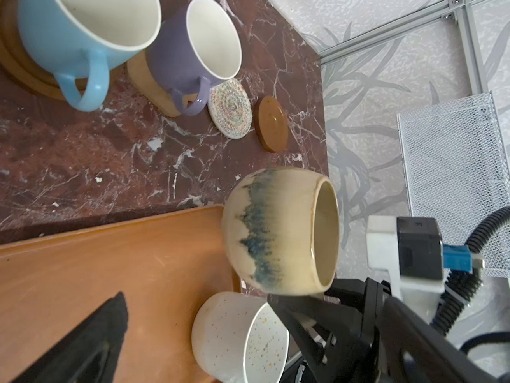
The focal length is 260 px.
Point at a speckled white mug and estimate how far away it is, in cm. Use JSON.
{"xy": [239, 332], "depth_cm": 27.9}
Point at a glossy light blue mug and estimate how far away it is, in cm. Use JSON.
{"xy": [78, 50], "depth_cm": 18.8}
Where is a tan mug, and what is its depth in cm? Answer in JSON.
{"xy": [281, 214], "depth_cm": 18.6}
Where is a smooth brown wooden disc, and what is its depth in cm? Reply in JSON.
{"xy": [270, 118], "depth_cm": 53.6}
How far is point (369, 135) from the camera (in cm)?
78.6
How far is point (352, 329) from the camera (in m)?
0.194
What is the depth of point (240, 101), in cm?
46.4
